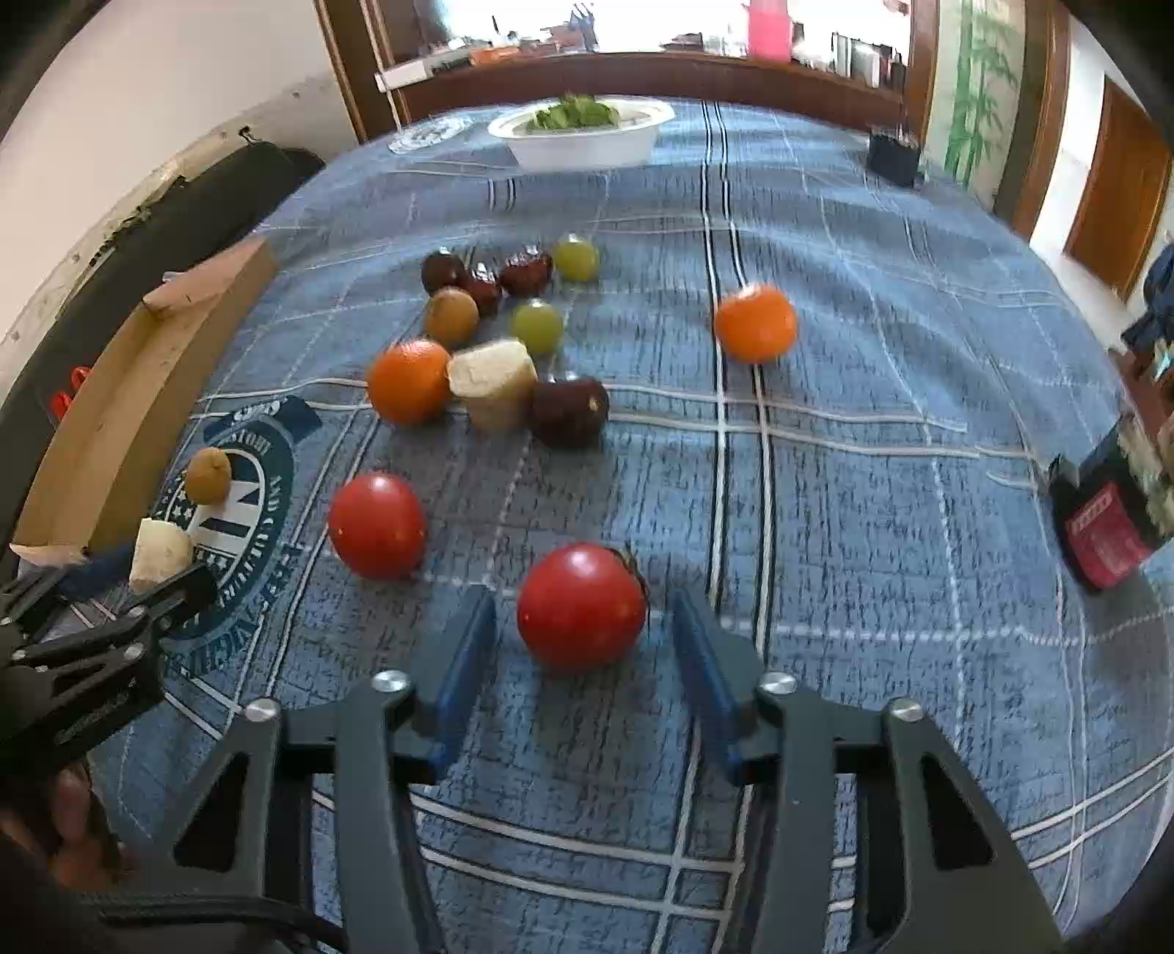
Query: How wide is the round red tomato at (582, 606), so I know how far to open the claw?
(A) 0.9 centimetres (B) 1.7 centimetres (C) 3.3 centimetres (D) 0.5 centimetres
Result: (C)
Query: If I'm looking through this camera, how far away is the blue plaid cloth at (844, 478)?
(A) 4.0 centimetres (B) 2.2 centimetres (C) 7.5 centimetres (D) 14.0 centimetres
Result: (D)
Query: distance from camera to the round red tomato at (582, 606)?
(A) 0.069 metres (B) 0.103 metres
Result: (B)
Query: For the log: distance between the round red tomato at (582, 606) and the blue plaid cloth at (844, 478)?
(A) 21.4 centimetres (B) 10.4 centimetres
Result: (B)
